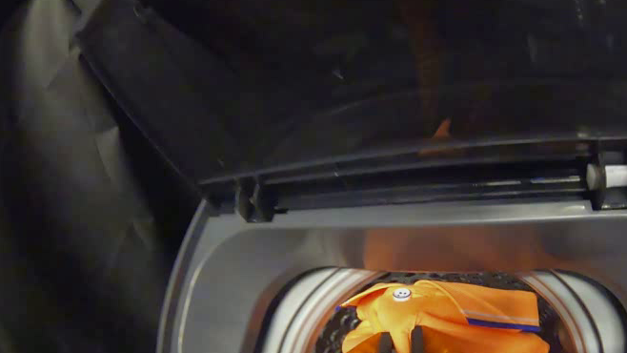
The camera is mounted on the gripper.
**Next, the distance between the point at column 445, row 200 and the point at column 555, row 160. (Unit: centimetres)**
6.5cm

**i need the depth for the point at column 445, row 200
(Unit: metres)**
0.154m

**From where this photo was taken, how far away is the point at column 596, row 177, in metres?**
0.099m

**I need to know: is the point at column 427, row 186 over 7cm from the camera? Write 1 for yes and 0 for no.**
1

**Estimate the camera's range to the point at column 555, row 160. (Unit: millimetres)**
120mm

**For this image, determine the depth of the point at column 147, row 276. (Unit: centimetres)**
54.2cm

